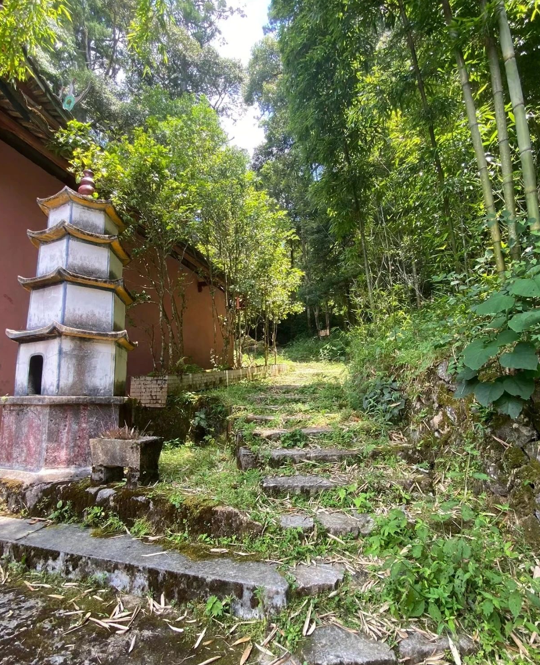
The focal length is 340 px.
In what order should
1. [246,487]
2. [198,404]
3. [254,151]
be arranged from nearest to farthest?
1. [246,487]
2. [198,404]
3. [254,151]

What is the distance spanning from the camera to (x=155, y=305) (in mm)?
6174

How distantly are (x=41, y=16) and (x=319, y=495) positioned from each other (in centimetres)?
449

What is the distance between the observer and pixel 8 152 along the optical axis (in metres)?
4.70

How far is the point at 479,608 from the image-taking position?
52.6 inches

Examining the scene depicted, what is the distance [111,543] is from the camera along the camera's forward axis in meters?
2.03

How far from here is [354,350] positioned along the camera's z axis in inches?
164

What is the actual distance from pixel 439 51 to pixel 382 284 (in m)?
2.70

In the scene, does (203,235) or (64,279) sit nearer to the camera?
(64,279)

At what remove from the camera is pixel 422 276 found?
454 centimetres

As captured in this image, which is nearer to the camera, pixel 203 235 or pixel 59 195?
pixel 59 195

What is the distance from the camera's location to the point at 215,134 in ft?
18.0

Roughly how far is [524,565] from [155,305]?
5843 millimetres

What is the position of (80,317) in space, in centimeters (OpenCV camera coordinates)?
(-170, -13, 307)

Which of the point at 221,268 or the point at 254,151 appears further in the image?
the point at 254,151

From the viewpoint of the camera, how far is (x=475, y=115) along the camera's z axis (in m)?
2.28

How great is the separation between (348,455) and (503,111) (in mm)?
2413

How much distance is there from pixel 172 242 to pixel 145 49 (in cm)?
217

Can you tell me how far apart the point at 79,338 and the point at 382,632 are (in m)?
2.91

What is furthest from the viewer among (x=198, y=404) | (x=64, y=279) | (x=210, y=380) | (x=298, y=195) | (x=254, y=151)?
(x=254, y=151)

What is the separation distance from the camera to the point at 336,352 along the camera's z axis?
31.7 feet

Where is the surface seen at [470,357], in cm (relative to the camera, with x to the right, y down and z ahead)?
(100, 13, 170)

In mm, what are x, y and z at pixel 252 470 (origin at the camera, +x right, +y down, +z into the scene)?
(-129, 1014, 2500)
